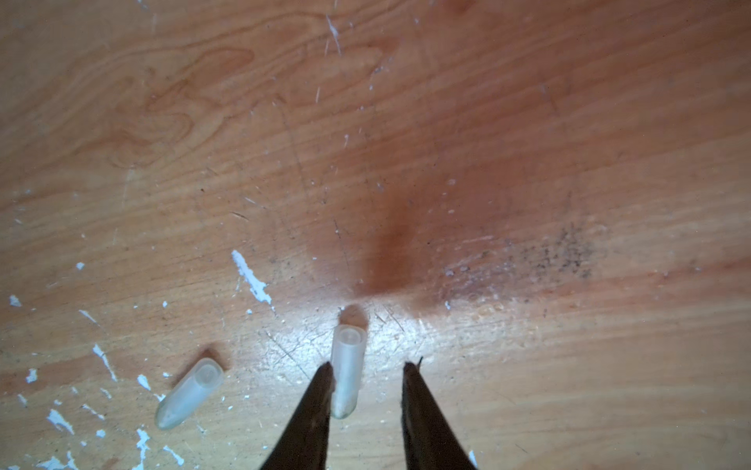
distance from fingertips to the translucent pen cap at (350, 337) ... 2.4 cm
